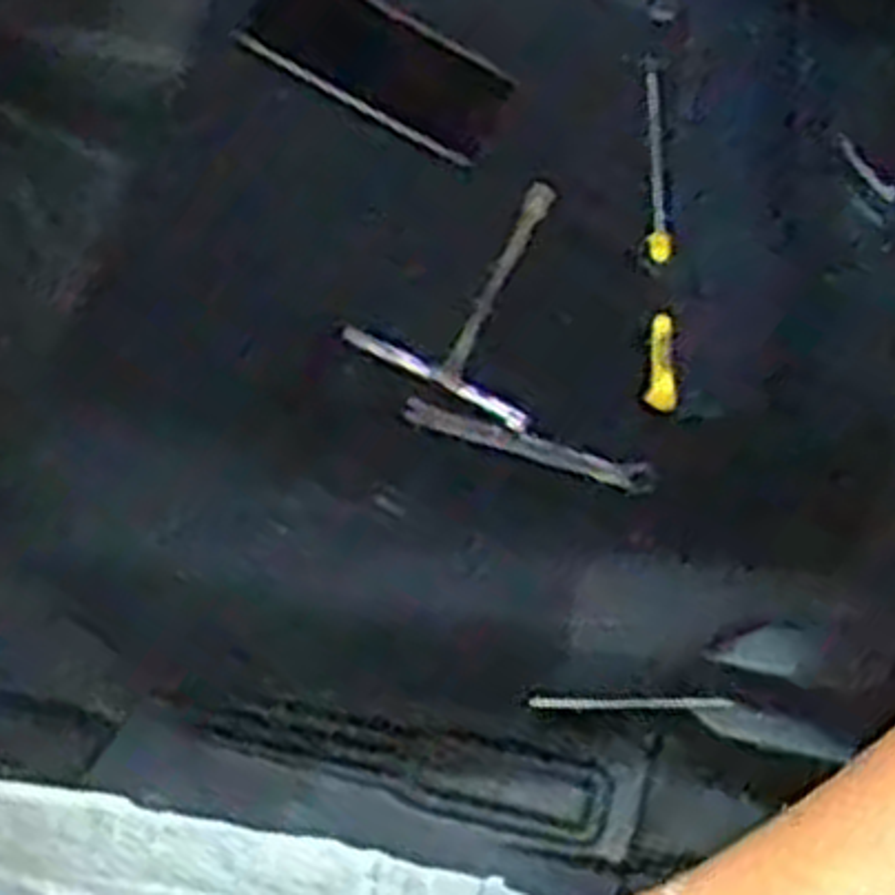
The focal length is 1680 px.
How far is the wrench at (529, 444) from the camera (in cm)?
93.9
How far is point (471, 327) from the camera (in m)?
0.956
